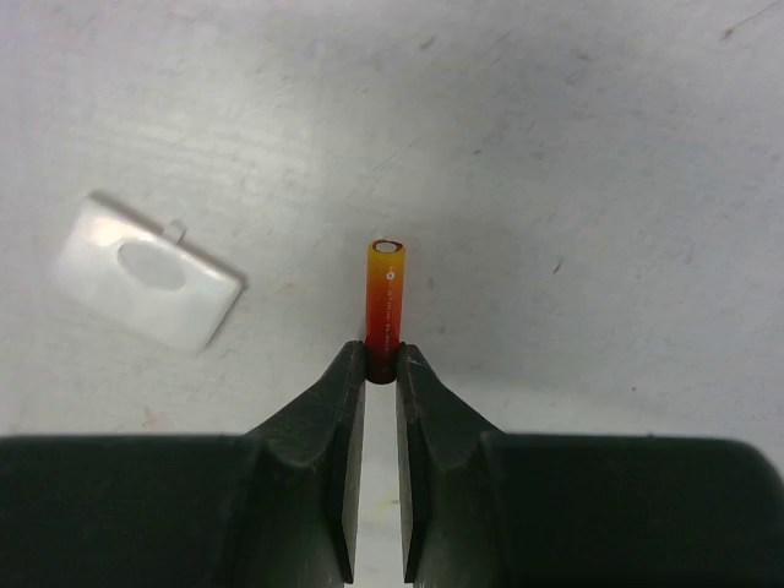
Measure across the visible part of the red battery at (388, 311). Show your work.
Real size ≈ 1.0 cm
Endpoints: (365, 310), (401, 313)
Size in the image = √((401 - 365)² + (313 - 310)²) = 36 px
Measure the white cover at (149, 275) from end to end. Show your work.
Real size ≈ 4.7 cm
Endpoints: (70, 236), (226, 313)
Size in the image = √((226 - 70)² + (313 - 236)²) = 174 px
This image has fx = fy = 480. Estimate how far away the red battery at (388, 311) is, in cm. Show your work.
Depth = focal length × real size / size in the image = 480 × 1.0 / 36 = 13.3 cm
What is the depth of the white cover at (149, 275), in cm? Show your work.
Depth = focal length × real size / size in the image = 480 × 4.7 / 174 = 13.0 cm
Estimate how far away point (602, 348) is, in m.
0.16
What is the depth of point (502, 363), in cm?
16.0
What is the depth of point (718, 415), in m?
0.17
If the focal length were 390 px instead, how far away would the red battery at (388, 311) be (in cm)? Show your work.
Depth = focal length × real size / size in the image = 390 × 1.0 / 36 = 10.8 cm
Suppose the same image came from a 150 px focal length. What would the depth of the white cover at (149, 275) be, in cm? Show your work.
Depth = focal length × real size / size in the image = 150 × 4.7 / 174 = 4.1 cm
